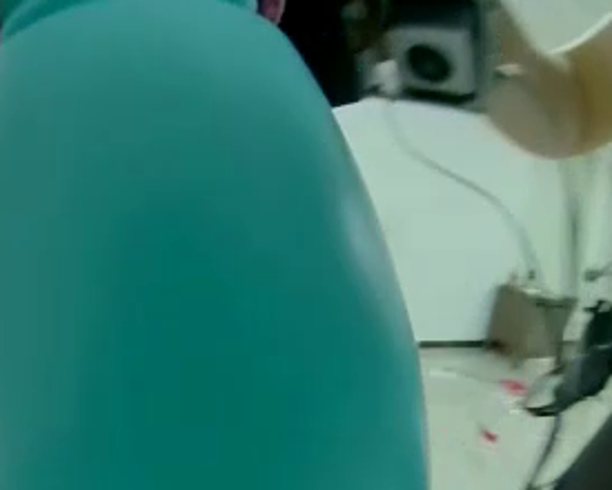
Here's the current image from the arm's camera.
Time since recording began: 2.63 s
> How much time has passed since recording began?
2.63 s
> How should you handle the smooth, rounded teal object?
Gently, with a light but steady grip.
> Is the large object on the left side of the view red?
No, it's teal.
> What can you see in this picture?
A large, smooth teal object fills the left of the view, with a blurry room behind it containing a white panel, a cable, a brown box-like object and small red bits on a pale floor.
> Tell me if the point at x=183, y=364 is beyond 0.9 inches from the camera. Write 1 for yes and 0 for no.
1
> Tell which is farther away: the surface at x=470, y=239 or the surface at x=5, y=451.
the surface at x=470, y=239
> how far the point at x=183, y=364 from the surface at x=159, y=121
1.5 inches
